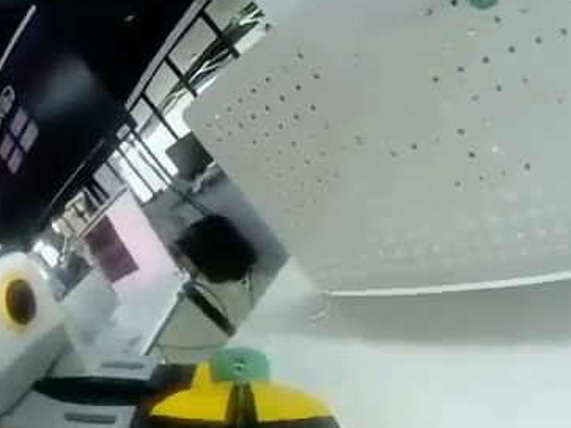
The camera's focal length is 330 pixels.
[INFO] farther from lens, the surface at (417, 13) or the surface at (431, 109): The surface at (431, 109).
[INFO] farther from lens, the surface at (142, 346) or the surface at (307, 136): The surface at (142, 346).
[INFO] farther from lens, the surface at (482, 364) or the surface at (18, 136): The surface at (18, 136).
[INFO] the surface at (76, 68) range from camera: 47.5 centimetres.
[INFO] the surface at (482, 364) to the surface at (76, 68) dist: 74.9 centimetres.
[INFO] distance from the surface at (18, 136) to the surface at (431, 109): 77.1 centimetres.
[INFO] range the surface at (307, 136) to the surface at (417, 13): 18.6 centimetres.
